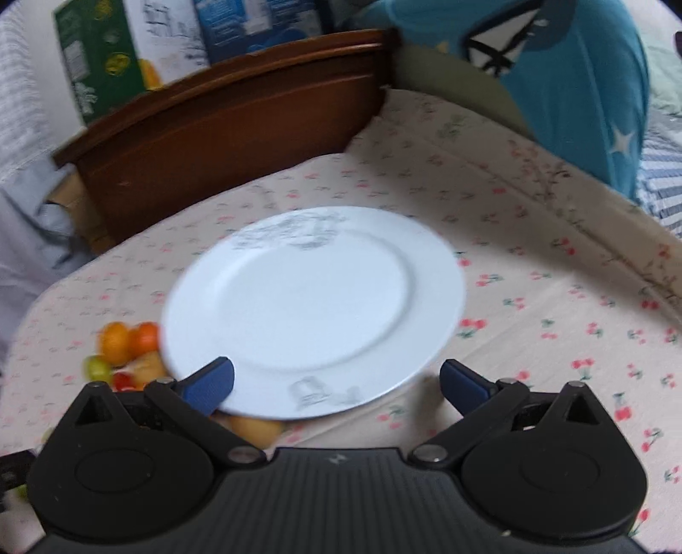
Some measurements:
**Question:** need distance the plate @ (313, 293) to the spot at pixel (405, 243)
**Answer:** 81 millimeters

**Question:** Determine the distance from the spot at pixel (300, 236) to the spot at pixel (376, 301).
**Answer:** 105 millimeters

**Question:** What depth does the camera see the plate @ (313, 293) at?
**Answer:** 222 millimeters

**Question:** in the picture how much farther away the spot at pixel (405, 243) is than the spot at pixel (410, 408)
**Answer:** 89 millimeters

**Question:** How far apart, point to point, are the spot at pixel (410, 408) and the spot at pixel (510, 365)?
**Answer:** 62 millimeters

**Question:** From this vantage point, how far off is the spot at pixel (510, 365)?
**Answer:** 154 millimeters

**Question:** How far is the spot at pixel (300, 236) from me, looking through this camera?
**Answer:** 275 millimeters

